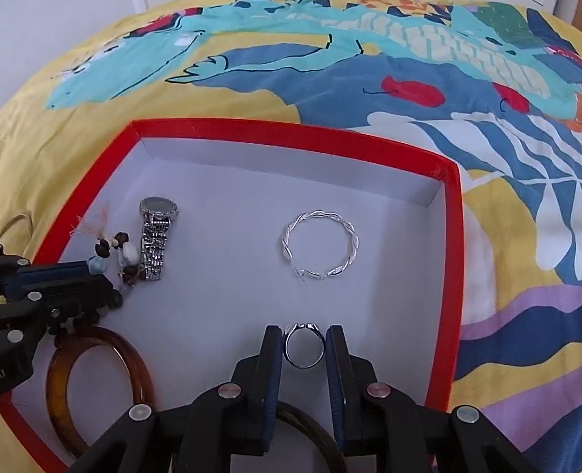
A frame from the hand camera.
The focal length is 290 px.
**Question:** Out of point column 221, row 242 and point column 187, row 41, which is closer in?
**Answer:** point column 221, row 242

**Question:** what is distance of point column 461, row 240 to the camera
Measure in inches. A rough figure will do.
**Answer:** 4 in

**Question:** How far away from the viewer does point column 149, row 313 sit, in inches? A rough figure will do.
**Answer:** 5 in

